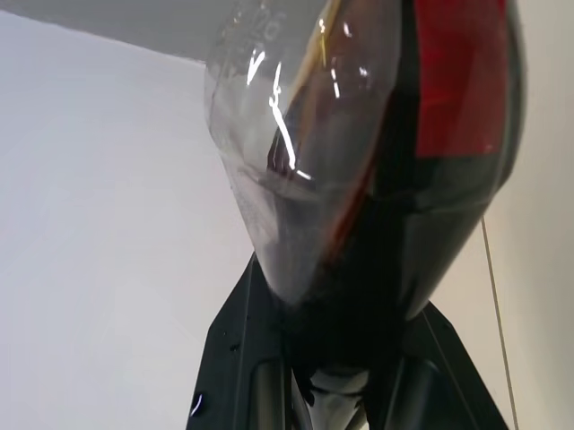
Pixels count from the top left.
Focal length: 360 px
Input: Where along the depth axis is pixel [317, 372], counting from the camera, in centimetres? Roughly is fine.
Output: about 7 centimetres
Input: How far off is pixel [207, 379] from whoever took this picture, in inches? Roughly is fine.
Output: about 2 inches
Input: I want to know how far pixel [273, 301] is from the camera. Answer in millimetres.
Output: about 70 millimetres
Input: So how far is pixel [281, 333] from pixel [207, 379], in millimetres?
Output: about 15 millimetres
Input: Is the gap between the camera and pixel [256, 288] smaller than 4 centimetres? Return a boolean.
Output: false
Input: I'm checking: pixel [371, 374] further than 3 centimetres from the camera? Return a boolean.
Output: true
